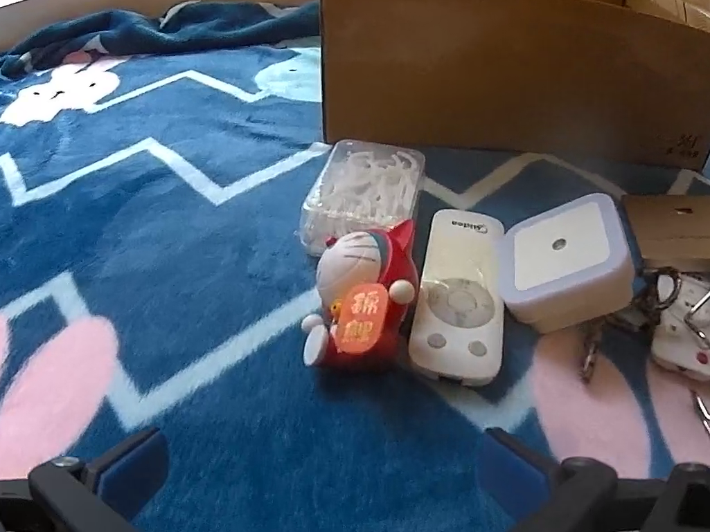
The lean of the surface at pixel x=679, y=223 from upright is 73°.
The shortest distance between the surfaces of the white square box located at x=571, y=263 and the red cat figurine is 0.044m.
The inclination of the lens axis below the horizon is 42°.
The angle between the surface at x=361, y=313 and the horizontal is 26°.
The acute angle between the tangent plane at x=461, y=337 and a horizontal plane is 3°.
